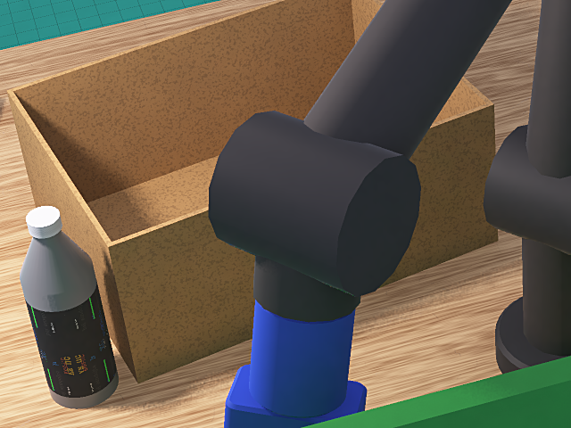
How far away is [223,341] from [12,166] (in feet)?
1.384

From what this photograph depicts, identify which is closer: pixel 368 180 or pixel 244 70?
pixel 368 180

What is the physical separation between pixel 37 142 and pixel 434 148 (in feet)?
1.285

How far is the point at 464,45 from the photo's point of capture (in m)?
1.105

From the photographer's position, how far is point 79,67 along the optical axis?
1.705m

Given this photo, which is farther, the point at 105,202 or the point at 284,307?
the point at 105,202

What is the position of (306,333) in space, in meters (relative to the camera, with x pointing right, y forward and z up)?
(0.014, 1.084, -0.079)

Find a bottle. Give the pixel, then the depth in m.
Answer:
(67, 315), 1.477 m

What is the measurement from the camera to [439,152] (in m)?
1.578

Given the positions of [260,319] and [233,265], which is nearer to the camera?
[260,319]

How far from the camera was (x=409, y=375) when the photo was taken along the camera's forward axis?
1.538m

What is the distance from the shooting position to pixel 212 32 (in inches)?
68.94

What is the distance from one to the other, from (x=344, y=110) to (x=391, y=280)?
0.595 meters

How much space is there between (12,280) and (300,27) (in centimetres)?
41.7

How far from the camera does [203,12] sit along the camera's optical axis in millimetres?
2098

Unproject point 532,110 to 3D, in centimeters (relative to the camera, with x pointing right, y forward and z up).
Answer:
(20.7, 137.8, 8.7)

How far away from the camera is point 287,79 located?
1.829m

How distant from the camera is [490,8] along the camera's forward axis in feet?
3.672
